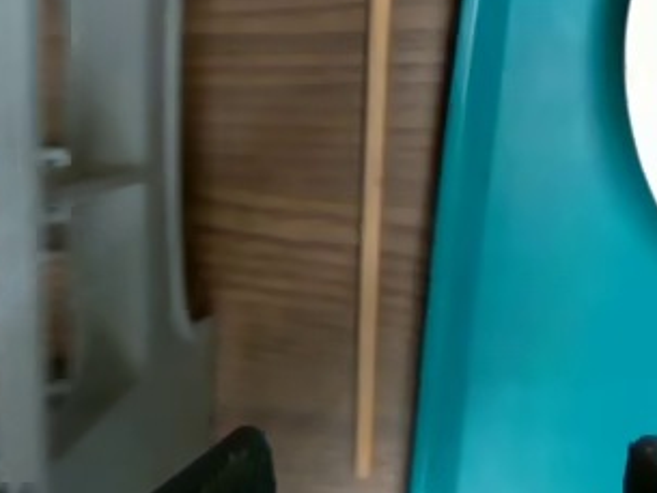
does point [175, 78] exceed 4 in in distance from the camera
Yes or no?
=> yes
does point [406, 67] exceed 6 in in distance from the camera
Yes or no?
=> yes
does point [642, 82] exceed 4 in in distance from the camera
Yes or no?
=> yes
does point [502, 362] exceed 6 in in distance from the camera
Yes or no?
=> yes
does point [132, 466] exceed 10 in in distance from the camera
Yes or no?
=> no
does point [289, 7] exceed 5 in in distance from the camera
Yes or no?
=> yes
